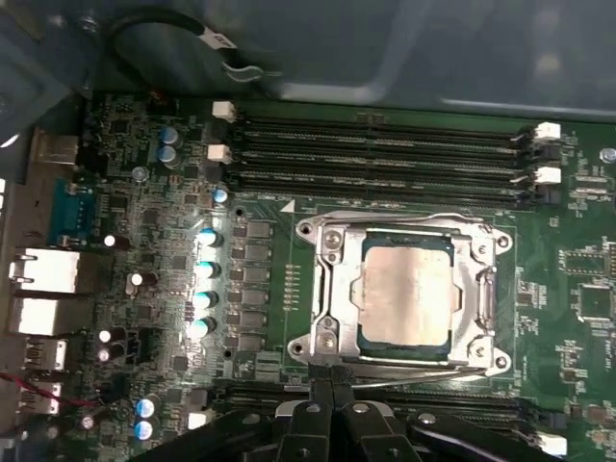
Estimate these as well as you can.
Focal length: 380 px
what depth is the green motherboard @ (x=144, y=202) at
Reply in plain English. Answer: Measured from the camera, the green motherboard @ (x=144, y=202) is 7.3 inches away.
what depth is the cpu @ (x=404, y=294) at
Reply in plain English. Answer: Measured from the camera, the cpu @ (x=404, y=294) is 6.8 inches away.
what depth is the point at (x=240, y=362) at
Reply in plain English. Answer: Measured from the camera, the point at (x=240, y=362) is 7.0 inches away.
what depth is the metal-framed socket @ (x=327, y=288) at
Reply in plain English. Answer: Measured from the camera, the metal-framed socket @ (x=327, y=288) is 7.0 inches away.
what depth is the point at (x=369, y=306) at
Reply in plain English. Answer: Measured from the camera, the point at (x=369, y=306) is 6.9 inches away.
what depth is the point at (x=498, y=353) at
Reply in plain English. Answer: Measured from the camera, the point at (x=498, y=353) is 7.0 inches away.
